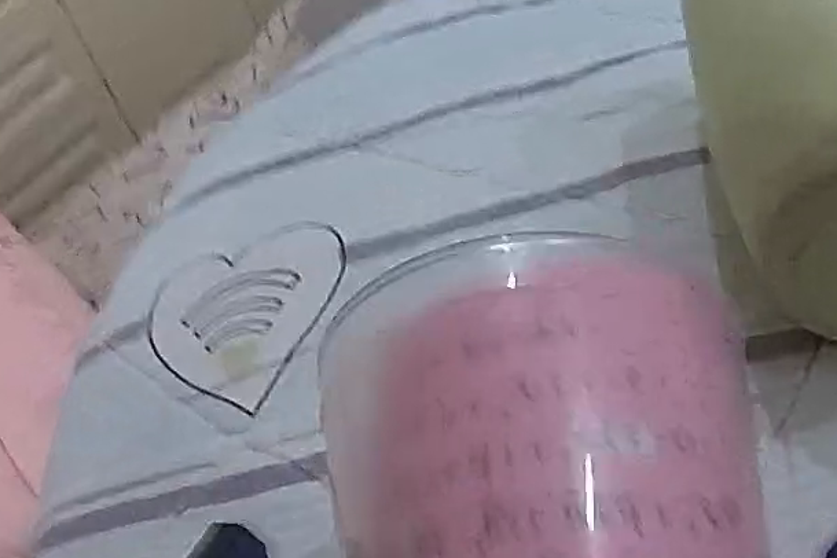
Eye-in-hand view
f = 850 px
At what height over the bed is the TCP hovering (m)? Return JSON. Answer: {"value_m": 0.022}
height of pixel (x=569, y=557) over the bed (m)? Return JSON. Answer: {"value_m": 0.052}
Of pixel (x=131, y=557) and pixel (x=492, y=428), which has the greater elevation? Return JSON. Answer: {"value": "pixel (x=492, y=428)"}
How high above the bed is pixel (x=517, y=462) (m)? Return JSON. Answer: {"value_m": 0.055}
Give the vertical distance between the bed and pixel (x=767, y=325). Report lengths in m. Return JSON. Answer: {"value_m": 0.000}
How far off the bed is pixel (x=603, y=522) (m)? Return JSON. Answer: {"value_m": 0.052}
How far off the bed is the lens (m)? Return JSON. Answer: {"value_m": 0.137}
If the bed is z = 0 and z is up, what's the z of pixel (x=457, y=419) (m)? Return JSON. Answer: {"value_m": 0.056}
